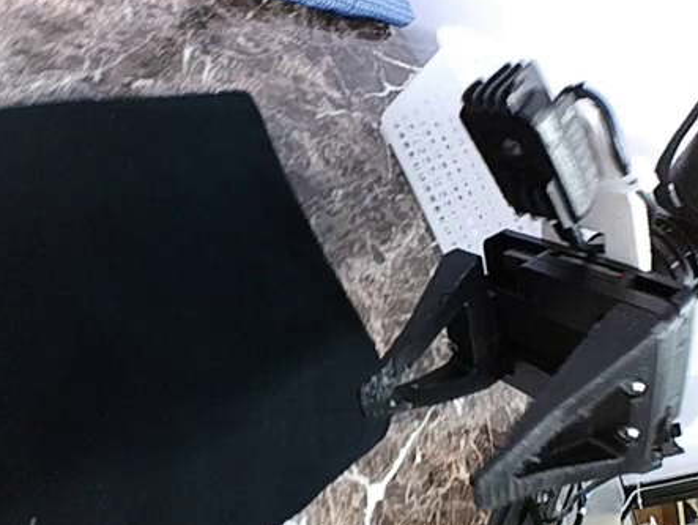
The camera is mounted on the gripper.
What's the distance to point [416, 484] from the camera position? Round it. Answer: 35 centimetres
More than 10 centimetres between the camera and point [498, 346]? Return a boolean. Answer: true
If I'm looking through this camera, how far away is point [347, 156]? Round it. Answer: 43 centimetres
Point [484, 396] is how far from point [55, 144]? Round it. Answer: 40 centimetres
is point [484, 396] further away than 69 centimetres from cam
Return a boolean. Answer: false
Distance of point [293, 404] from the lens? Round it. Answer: 29 centimetres
